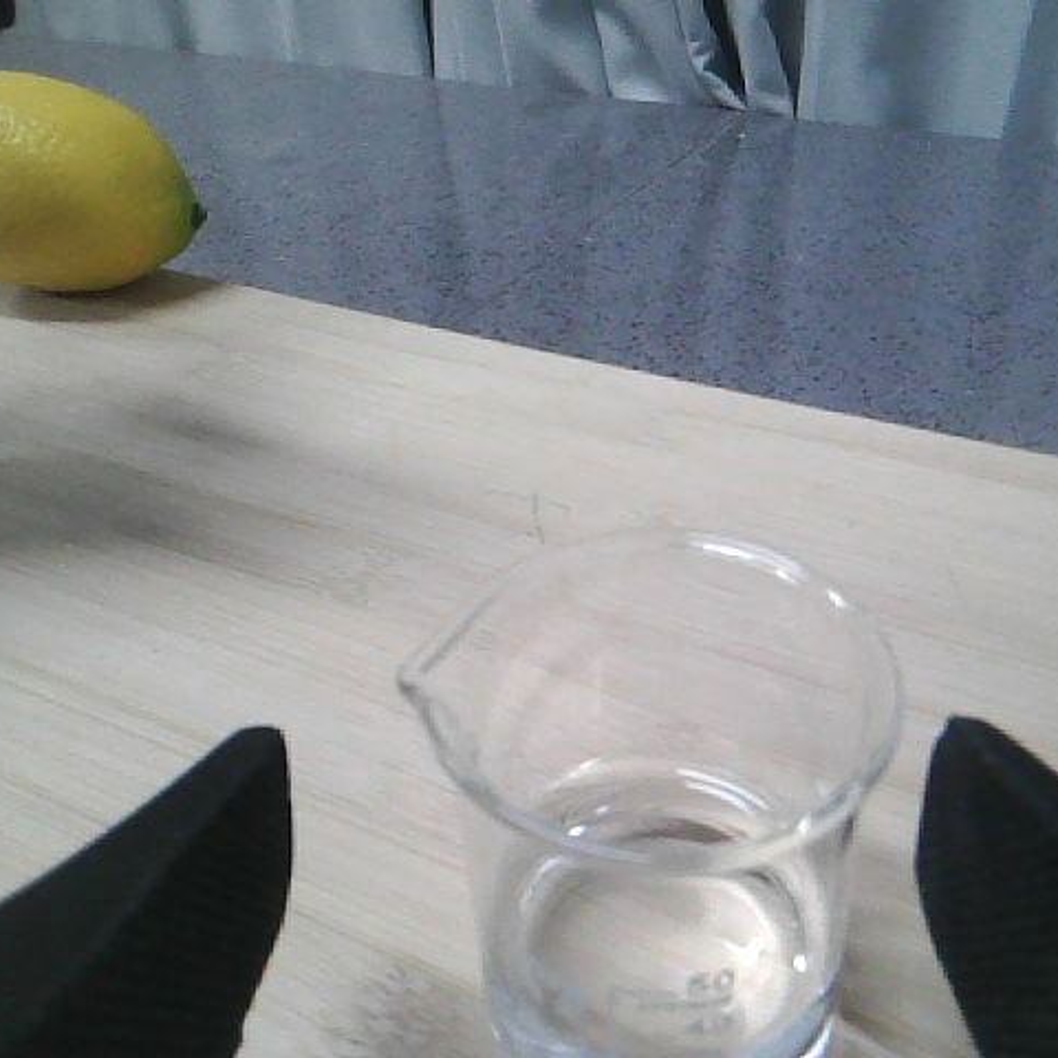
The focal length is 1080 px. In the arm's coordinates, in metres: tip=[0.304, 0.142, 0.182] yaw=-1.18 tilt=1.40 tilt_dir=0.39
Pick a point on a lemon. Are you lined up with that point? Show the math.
Lemon: pixel (54, 181)
Where the gripper would land if lowered vertically: (645, 1040)
Offset right in the image ≈ -0.154 m
Offset up in the image ≈ 0.228 m
Image right, in the arm's axes = (cos(yaw), sin(yaw)) = (cos(-1.18), sin(-1.18)) = (0.381, -0.925)
Image up, in the arm's axes = (-sin(yaw), cos(yaw)) = (0.925, 0.381)
Move = offset right × image right + offset up × image up = -0.154 × (0.381, -0.925) + 0.228 × (0.925, 0.381) = (0.152, 0.229) m
Target = tip + move = (0.304, 0.142) + (0.152, 0.229) = (0.456, 0.371) m
Length of the move = √(0.152² + 0.229²) = 0.275 m
Lined up (within 0.02 m)? 0.275 ≥ 0.02, so no
